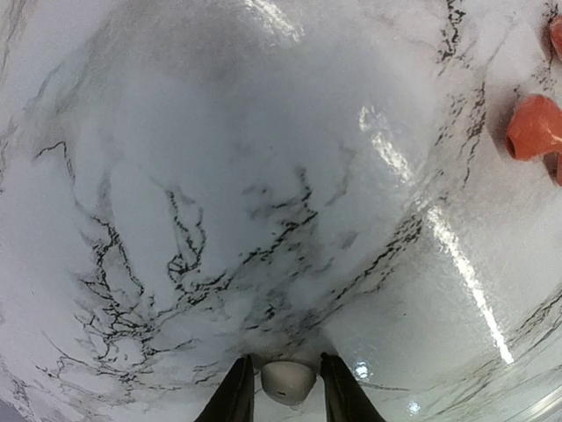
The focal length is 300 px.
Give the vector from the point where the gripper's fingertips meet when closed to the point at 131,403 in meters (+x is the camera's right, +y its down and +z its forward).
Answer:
(-0.083, 0.045, 0.027)

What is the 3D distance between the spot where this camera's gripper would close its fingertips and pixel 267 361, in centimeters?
0.8

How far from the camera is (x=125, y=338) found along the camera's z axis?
9.5cm

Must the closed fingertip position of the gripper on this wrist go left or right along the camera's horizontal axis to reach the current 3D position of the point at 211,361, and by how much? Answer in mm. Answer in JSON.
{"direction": "left", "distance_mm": 28}

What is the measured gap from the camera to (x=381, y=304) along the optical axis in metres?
0.079

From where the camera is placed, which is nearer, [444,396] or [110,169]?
[110,169]

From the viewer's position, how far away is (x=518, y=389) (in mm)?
105

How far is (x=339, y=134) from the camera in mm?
60

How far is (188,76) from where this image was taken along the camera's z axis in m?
0.056

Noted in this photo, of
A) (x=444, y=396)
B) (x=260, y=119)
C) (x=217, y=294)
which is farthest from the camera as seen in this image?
(x=444, y=396)

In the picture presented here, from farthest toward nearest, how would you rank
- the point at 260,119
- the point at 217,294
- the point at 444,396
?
the point at 444,396, the point at 217,294, the point at 260,119

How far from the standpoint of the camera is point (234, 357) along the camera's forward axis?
0.305 feet

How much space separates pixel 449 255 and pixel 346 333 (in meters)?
0.038

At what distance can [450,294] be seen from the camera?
3.03 inches

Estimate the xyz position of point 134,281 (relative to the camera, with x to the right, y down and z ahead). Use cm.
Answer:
(-4.6, 2.0, 8.1)

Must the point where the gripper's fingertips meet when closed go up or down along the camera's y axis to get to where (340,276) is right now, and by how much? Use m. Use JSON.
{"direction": "up", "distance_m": 0.038}

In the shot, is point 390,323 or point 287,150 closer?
point 287,150

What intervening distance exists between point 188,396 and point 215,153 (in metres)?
0.107

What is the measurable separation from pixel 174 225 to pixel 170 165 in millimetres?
16

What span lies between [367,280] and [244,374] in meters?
0.046

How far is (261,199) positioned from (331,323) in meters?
0.043

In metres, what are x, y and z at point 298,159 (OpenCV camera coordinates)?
(0.003, -0.012, 0.063)

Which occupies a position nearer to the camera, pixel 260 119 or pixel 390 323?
pixel 260 119

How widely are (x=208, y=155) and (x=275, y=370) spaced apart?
2.83 inches

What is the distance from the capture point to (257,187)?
66 millimetres

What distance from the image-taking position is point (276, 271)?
7.6 cm

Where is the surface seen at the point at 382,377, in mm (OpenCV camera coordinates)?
(36, 59, 95)
